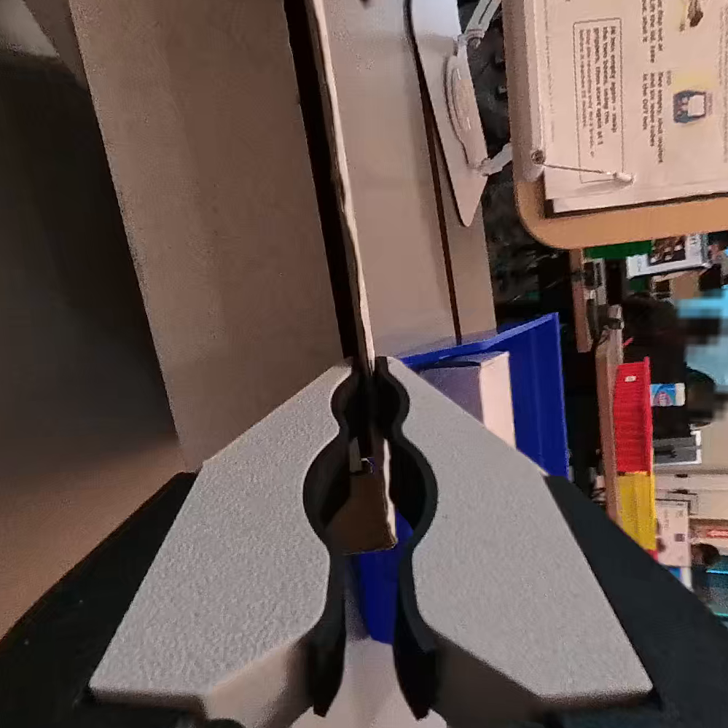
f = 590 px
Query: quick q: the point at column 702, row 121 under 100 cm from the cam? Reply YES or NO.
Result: YES
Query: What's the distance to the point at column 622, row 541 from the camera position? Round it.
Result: Approx. 8 cm
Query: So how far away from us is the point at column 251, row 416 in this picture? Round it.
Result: Approx. 16 cm
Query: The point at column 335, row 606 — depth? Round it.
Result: Approx. 7 cm
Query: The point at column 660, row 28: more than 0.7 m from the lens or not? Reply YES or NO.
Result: NO
